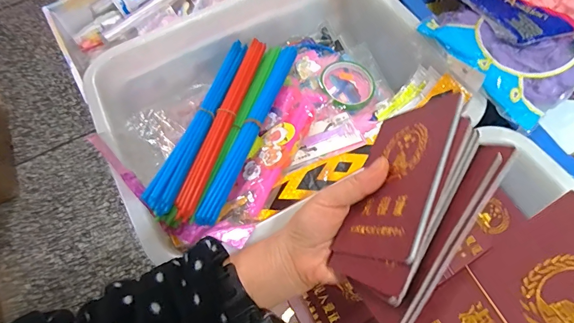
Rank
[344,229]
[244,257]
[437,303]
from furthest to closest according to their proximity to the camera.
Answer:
1. [244,257]
2. [344,229]
3. [437,303]

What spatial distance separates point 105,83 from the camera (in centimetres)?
53.8

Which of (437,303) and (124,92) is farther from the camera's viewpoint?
(124,92)

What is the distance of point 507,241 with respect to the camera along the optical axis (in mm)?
206

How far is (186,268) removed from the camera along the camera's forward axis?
0.32m

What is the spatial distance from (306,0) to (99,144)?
0.40 meters

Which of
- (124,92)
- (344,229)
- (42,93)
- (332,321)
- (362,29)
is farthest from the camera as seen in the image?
(42,93)

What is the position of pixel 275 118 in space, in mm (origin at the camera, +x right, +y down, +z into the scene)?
(-16, -60, 519)

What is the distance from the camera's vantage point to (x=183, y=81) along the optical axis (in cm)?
60.4

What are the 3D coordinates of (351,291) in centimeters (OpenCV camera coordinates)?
(7.6, 15.2, 43.8)

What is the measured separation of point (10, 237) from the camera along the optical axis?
1122mm

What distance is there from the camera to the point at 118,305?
312mm

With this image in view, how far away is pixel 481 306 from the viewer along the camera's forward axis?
0.20 metres

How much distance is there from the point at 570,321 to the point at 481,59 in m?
0.36

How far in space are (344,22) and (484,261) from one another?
1.746 ft

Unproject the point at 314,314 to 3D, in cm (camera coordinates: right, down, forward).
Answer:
(3.2, 17.6, 42.9)

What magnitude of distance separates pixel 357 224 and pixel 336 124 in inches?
11.39

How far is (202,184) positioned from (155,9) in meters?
0.36

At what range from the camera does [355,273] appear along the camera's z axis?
253 millimetres

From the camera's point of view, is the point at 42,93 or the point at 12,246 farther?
the point at 42,93

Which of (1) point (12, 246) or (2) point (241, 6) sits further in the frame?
(1) point (12, 246)

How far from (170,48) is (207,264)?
0.37 metres

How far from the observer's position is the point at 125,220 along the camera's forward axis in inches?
44.18
